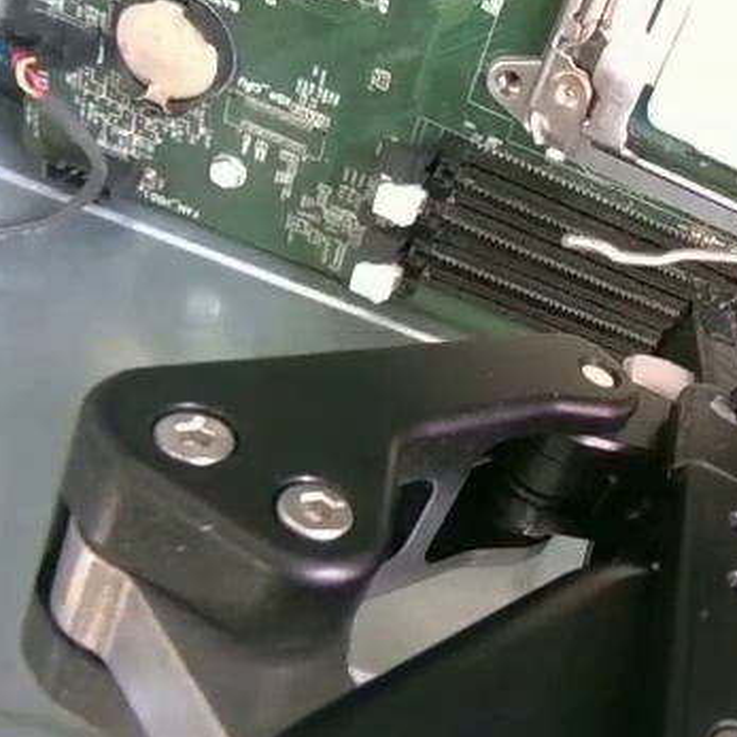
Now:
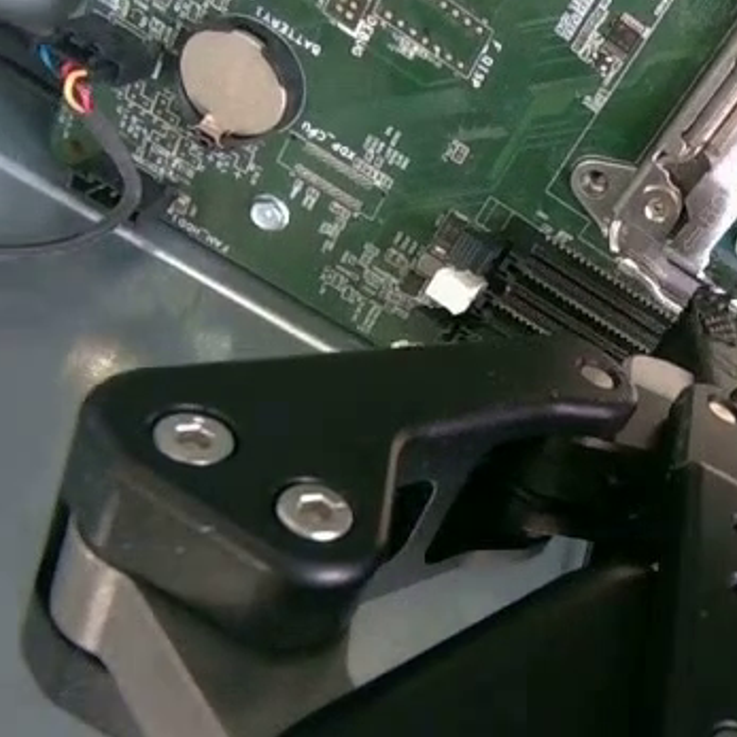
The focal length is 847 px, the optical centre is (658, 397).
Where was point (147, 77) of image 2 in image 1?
[93, 62]
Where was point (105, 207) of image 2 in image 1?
[76, 187]
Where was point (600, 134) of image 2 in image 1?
[504, 36]
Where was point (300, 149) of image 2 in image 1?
[241, 105]
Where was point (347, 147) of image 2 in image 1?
[282, 94]
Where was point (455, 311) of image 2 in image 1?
[404, 224]
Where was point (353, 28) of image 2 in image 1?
out of view
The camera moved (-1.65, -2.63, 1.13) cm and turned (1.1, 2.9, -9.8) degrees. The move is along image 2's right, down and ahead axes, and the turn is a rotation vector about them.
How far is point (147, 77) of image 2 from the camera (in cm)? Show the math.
In image 1: (93, 62)
Lens distortion: too large to triangulate
Depth ≈ 16.0 cm
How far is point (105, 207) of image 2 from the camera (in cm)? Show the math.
In image 1: (76, 187)
Lens distortion: too large to triangulate
Depth ≈ 16.9 cm
